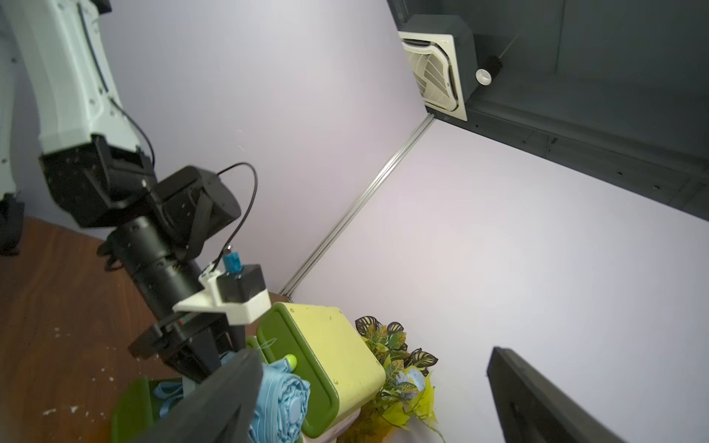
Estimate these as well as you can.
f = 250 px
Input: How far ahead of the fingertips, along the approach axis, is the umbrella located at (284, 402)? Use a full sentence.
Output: In the pointing direction, the distance still to close between the jaws and the umbrella located at (284, 402) is 3.2 inches.
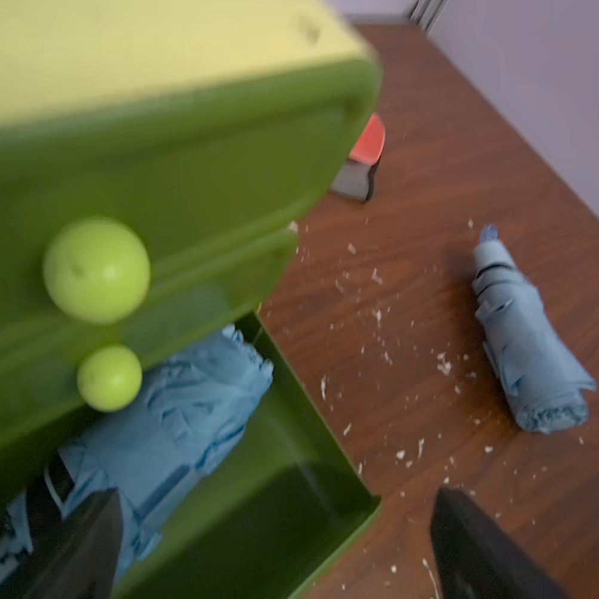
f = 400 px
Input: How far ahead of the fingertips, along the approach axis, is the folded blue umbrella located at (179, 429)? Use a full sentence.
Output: In the pointing direction, the distance still to close between the jaws and the folded blue umbrella located at (179, 429) is 3.1 inches.
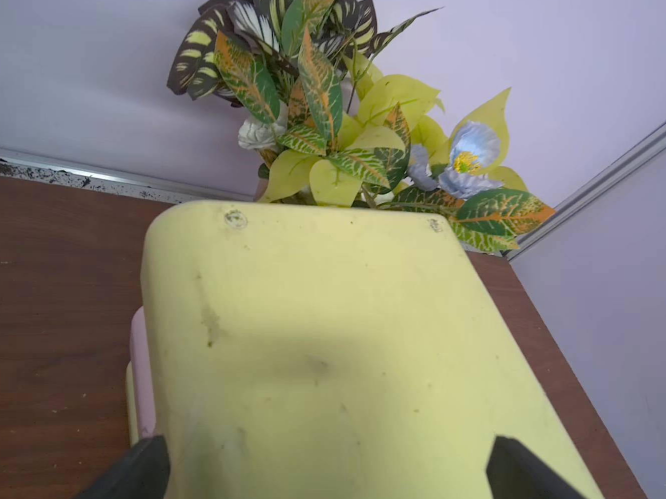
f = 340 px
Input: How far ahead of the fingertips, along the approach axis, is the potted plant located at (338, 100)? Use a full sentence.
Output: In the pointing direction, the distance still to close between the jaws and the potted plant located at (338, 100) is 7.1 inches.
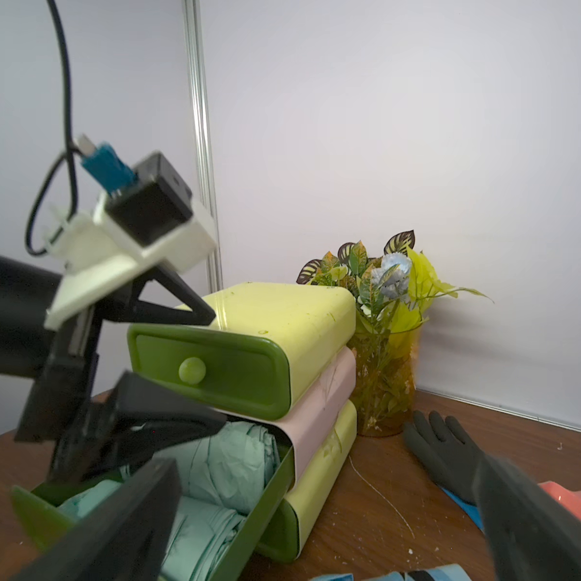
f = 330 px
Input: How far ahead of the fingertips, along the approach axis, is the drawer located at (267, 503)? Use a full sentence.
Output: In the pointing direction, the distance still to close between the jaws and the drawer located at (267, 503) is 4.3 inches.
